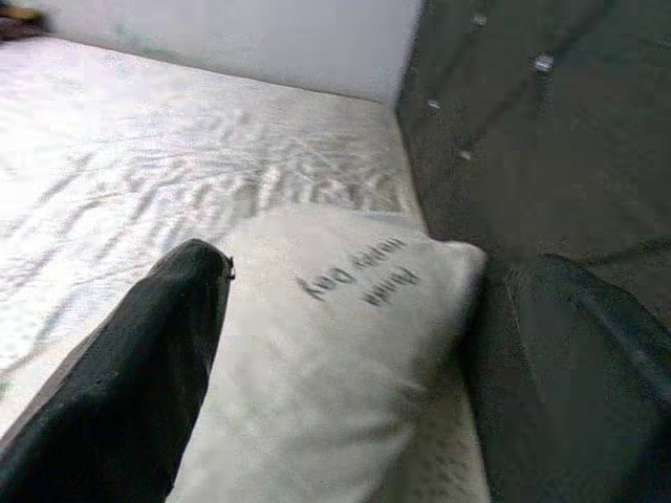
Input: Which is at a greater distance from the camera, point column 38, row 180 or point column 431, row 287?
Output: point column 38, row 180
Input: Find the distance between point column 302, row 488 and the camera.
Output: about 10.7 inches
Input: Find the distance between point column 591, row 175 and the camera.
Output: about 14.2 inches
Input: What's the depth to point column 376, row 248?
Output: about 18.3 inches
